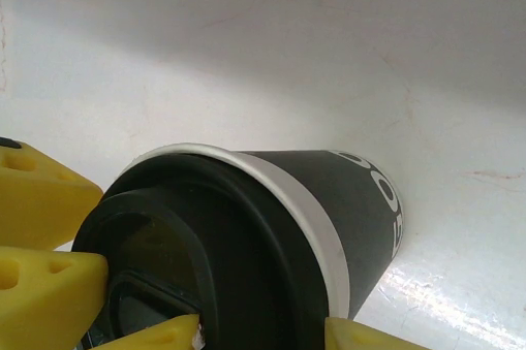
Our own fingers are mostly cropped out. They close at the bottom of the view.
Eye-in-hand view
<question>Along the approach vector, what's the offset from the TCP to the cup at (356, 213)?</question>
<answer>about 1.8in</answer>
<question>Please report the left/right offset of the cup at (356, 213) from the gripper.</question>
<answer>right: 1.1in</answer>
